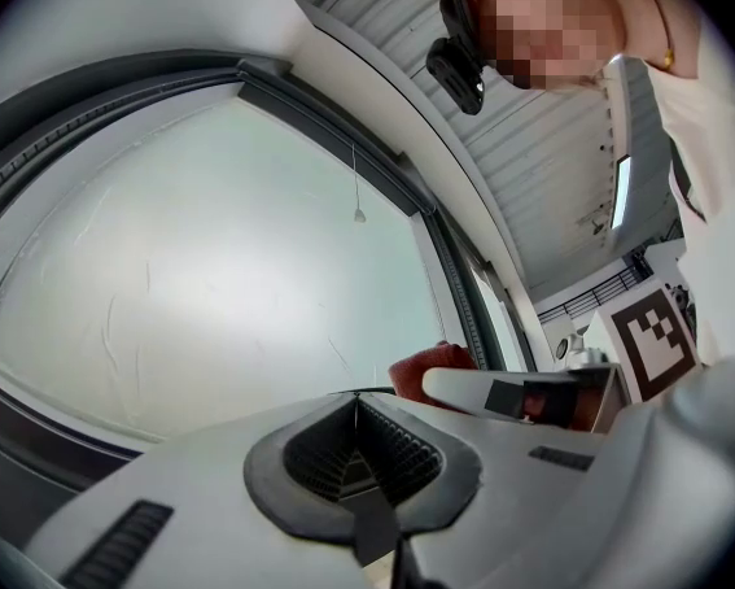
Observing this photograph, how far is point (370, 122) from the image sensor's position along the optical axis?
101.2 centimetres

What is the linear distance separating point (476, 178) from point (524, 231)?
1.29m

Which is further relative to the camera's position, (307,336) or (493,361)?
(493,361)

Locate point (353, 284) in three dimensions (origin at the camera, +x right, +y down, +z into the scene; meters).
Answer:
(-0.025, -0.018, 0.348)

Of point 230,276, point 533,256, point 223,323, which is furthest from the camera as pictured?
point 533,256

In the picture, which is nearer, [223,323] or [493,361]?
[223,323]

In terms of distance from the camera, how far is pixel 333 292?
11.99 inches

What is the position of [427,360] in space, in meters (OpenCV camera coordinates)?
(0.047, 0.051, 0.147)

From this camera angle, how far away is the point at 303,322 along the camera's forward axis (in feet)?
0.80

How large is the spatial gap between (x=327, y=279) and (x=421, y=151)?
140.0cm

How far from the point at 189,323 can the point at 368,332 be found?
0.818ft

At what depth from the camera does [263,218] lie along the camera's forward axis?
266mm

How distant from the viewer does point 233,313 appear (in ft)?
0.60

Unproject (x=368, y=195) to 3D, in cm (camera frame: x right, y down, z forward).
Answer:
(0.7, -32.9, 60.7)

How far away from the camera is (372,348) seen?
1.022 ft

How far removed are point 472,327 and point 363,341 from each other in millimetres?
342

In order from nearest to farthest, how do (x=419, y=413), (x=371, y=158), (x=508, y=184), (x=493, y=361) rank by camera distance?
(x=419, y=413), (x=493, y=361), (x=371, y=158), (x=508, y=184)

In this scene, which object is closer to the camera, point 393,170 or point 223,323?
point 223,323

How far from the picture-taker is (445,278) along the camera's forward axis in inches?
23.43

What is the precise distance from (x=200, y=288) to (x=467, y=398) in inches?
10.10

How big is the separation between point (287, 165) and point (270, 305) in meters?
0.34

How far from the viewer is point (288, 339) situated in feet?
0.71

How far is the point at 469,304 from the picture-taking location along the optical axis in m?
0.54
